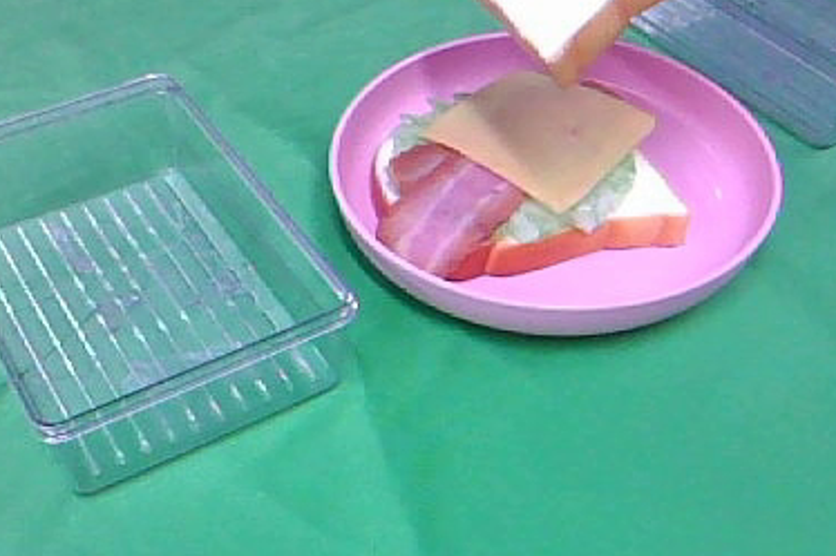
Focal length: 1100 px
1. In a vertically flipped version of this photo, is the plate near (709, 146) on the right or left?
Right
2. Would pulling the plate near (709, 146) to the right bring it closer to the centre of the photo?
No
